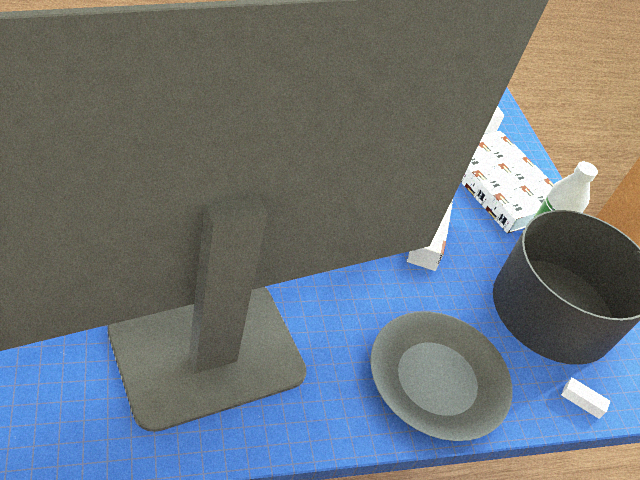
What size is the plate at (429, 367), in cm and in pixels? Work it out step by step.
Actual span ≈ 19.3 cm
Endpoints: (378, 333), (504, 418)
Apparent span = √((504 - 378)² + (418 - 333)²) = 152 px
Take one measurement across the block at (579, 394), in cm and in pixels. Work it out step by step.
Actual span ≈ 6.0 cm
Endpoints: (565, 385), (605, 410)
Apparent span = √((605 - 565)² + (410 - 385)²) = 47 px
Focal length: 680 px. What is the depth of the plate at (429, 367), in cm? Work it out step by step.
Distance = focal length · actual span / apparent span = 680 · 19.3 / 152 = 86.3 cm
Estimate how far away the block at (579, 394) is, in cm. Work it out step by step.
Distance = focal length · actual span / apparent span = 680 · 6.0 / 47 = 86.8 cm
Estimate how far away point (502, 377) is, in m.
0.907
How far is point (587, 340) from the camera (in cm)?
92.0
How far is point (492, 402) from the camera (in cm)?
88.2
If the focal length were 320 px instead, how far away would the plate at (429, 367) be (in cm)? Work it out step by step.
Distance = focal length · actual span / apparent span = 320 · 19.3 / 152 = 40.6 cm
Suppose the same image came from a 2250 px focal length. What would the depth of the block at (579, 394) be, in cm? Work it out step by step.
Distance = focal length · actual span / apparent span = 2250 · 6.0 / 47 = 287.2 cm
